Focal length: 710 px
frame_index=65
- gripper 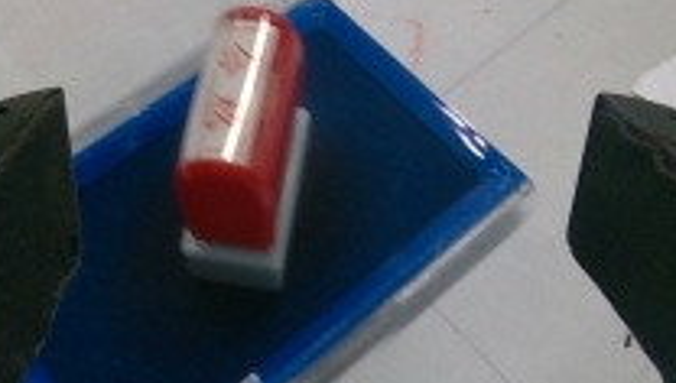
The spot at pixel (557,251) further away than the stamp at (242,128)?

Yes.

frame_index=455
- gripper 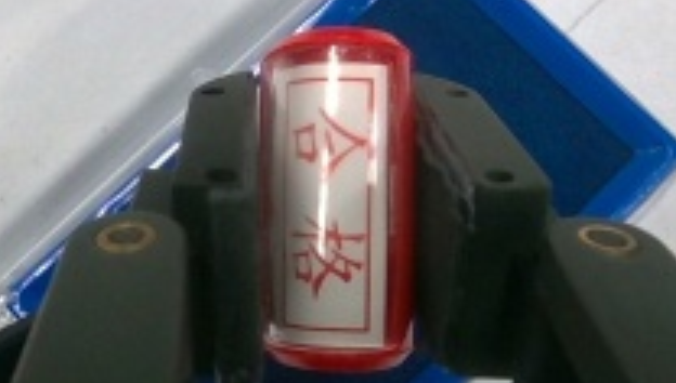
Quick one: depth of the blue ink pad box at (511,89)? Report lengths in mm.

164 mm.

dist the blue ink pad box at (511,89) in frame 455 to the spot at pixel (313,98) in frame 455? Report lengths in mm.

77 mm.

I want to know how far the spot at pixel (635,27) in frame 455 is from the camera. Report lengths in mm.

185 mm.

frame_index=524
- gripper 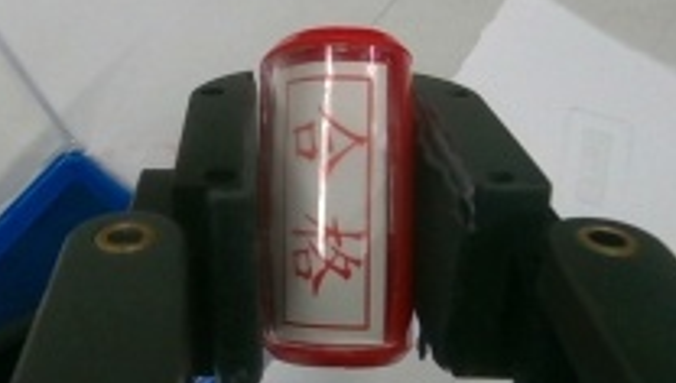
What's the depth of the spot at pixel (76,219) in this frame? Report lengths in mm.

207 mm.

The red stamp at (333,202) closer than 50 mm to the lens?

No.

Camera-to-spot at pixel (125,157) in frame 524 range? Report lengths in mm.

232 mm.

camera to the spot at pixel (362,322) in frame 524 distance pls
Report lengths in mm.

99 mm.

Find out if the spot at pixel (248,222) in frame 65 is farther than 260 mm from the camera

No.

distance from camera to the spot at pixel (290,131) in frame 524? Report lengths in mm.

101 mm.

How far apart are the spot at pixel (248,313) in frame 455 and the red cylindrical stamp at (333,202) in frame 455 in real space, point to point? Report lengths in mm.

21 mm.

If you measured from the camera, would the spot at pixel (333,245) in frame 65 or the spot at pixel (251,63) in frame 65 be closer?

The spot at pixel (251,63) in frame 65.

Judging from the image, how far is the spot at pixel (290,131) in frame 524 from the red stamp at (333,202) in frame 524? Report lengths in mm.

12 mm.

